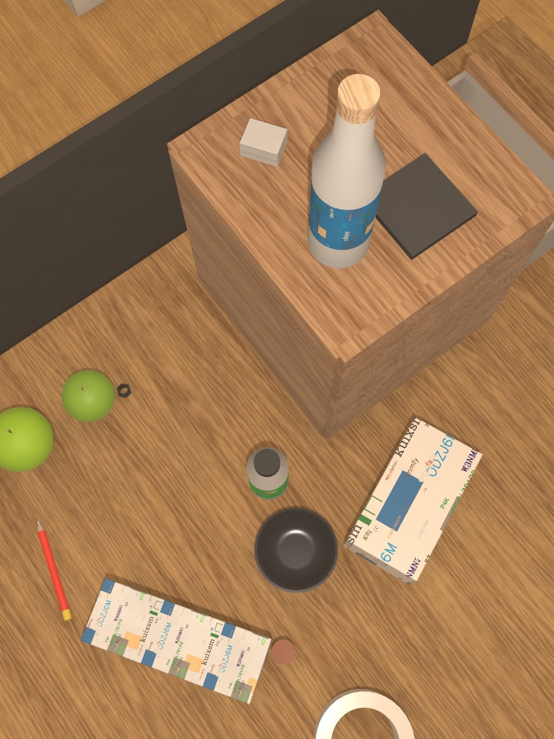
Does pixel (392, 500) lie farther from the camera than the block at (263, 142)? True or false?
True
Give the depth of the tile at (421, 206) relative to the camera. A rough figure will do.
The tile at (421, 206) appears at a camera distance of 32 inches.
Find the distance between the tile at (421, 206) and pixel (140, 659). A rough figure will do.
Taking depth into account, the tile at (421, 206) and pixel (140, 659) are 23 inches apart.
Estimate depth: pixel (204, 242). A rough figure will do.
Pixel (204, 242) appears at a camera distance of 38 inches.
I want to know how far the bottle at (267, 473) is from the camera. A rough figure will do.
The range from the camera to the bottle at (267, 473) is 37 inches.
What depth would a depth sensor at the camera report for pixel (545, 160)? A rough figure will do.
The distance between the lens and pixel (545, 160) is 41 inches.
